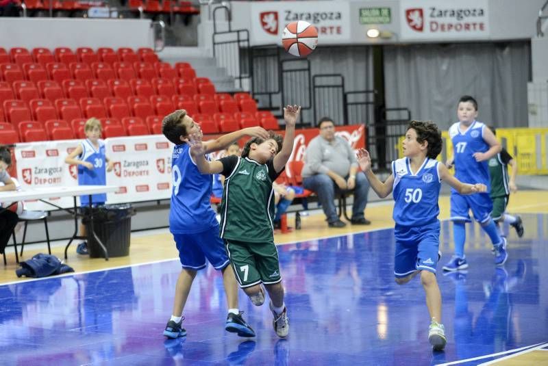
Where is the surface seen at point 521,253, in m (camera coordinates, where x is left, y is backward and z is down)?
(-3.00, -11.29, 0.85)

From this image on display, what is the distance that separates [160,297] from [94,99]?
319 inches

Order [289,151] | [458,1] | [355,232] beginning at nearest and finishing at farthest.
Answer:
[289,151] → [355,232] → [458,1]

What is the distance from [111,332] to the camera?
302 inches

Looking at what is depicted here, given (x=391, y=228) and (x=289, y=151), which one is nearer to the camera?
(x=289, y=151)

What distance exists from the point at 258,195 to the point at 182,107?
35.3 feet

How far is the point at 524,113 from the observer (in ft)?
82.0

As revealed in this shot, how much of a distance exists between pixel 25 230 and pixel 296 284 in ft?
13.4

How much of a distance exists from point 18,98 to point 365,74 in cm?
1025

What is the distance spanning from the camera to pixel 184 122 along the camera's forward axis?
704 cm

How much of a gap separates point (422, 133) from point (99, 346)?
9.78 feet

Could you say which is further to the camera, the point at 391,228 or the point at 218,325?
the point at 391,228

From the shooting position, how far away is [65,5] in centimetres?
2088

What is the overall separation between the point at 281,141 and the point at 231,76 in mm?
14242

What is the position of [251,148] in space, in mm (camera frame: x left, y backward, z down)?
(169, -7055, -259)

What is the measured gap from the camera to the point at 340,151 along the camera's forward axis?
1482cm

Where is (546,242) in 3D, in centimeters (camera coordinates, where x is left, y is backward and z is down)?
(-353, -1205, 77)

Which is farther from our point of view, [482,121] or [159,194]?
[482,121]

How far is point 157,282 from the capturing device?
33.3ft

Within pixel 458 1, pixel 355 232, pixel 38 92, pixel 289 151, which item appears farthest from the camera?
pixel 458 1

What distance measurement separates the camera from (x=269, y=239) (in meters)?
6.98

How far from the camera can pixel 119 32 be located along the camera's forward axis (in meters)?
20.1

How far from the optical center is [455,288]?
30.1 ft
